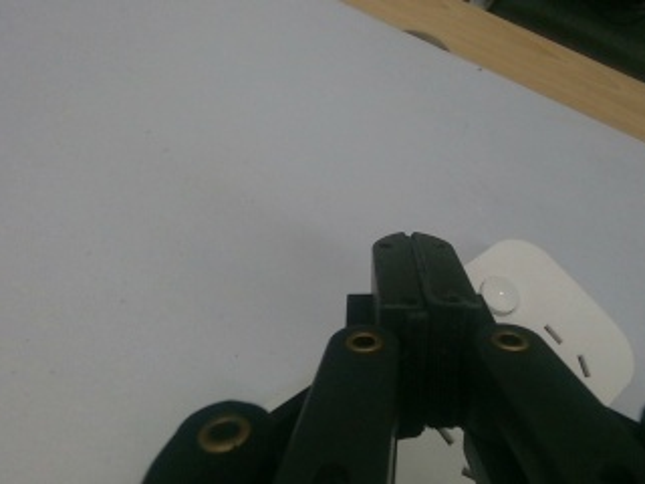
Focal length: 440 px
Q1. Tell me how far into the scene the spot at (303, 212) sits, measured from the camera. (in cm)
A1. Somewhere near 19.7 cm.

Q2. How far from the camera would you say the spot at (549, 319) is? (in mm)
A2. The spot at (549, 319) sits about 151 mm away.

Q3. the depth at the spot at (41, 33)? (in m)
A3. Estimated at 0.240 m.

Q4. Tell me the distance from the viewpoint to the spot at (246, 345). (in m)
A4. Approximately 0.167 m.

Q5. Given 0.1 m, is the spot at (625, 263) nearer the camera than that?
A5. No.

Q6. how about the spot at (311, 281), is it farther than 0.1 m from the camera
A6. Yes.

